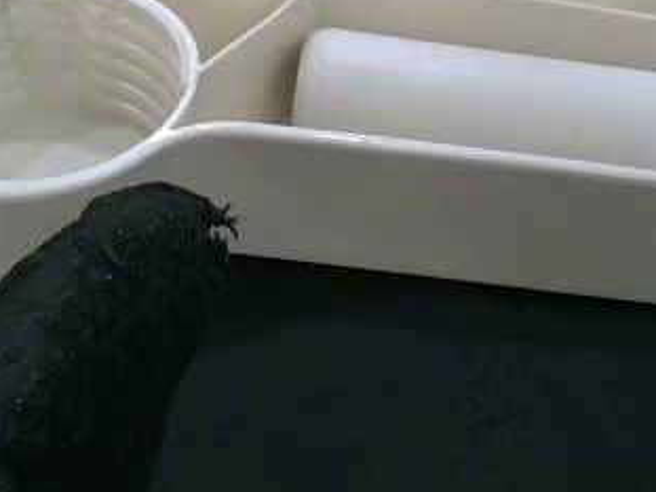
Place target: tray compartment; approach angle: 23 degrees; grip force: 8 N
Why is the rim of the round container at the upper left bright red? The rim of that round container is actually white, not red.
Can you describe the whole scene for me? A pale off-white tray with raised walls fills the upper part of the view, with a round, ridged container at the left and a smooth white rounded object lying in a compartment. Below it is a very dark surface, and a dark, rough-textured rounded shape with a frayed tip pokes in from the lower left.
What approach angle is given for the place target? 23 degrees
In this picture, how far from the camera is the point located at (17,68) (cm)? Roughly 16.0 cm.
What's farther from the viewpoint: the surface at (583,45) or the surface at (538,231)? The surface at (583,45).
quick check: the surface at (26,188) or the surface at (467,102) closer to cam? The surface at (26,188).
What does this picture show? It shows a close-up of an off-white tray with a round container and a smooth white object, next to a dark surface and a dark, fuzzy-looking shape with a frayed end.
